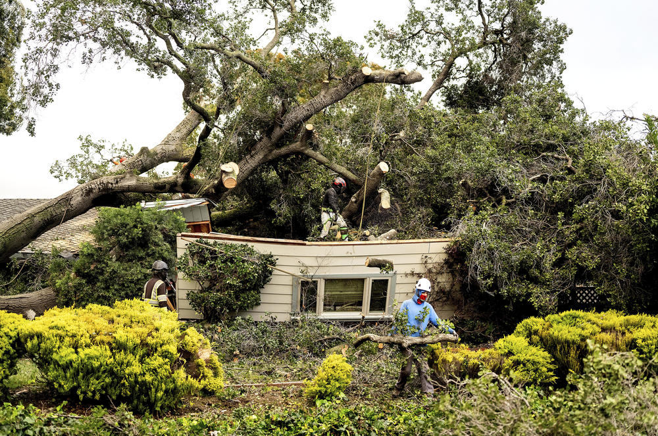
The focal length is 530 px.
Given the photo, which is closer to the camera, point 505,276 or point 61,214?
point 505,276

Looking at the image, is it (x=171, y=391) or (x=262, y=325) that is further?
(x=262, y=325)

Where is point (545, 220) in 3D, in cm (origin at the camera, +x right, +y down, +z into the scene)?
(471, 6, 1145)

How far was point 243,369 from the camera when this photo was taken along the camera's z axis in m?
8.90

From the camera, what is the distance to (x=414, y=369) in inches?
325

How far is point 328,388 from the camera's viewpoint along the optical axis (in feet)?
23.0

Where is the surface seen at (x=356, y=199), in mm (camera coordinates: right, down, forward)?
(780, -514, 14711)

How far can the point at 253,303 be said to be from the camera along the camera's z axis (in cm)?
1121

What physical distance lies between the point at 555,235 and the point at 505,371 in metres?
4.47

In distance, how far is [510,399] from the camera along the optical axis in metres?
4.95

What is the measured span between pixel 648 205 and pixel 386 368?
561cm

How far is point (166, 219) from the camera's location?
1276 cm

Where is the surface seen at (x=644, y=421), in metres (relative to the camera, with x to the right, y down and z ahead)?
(2.60, 1.68, 4.35)

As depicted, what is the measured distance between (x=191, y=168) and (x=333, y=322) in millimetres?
6494

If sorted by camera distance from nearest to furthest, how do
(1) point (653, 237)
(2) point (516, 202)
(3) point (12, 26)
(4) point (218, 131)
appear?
(1) point (653, 237) → (2) point (516, 202) → (4) point (218, 131) → (3) point (12, 26)

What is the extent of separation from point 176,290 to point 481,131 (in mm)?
9146

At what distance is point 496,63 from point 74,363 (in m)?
17.7

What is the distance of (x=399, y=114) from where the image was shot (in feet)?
53.6

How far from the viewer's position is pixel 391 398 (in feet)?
24.5

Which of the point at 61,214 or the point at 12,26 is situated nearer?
the point at 61,214

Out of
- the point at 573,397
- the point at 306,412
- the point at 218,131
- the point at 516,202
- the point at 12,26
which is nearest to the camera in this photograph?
the point at 573,397

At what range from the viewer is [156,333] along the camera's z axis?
6.84 m

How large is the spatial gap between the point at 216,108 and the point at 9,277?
286 inches
